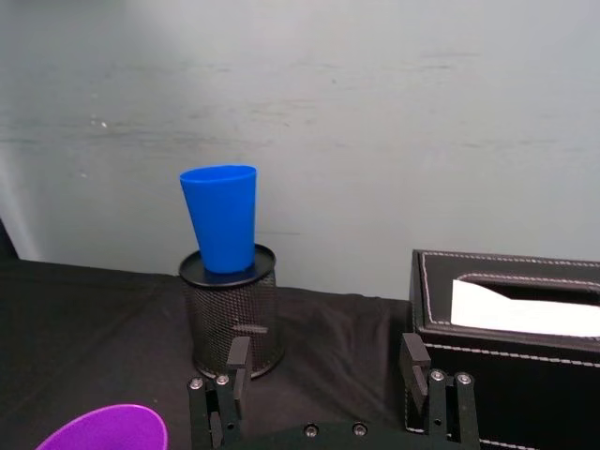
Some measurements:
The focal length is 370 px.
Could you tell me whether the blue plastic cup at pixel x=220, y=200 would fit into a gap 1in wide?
no
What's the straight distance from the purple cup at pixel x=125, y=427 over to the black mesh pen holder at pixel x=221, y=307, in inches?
about 4.2in
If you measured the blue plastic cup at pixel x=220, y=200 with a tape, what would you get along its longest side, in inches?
about 3.7in
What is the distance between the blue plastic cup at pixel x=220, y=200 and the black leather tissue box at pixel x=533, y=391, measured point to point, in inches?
about 9.5in
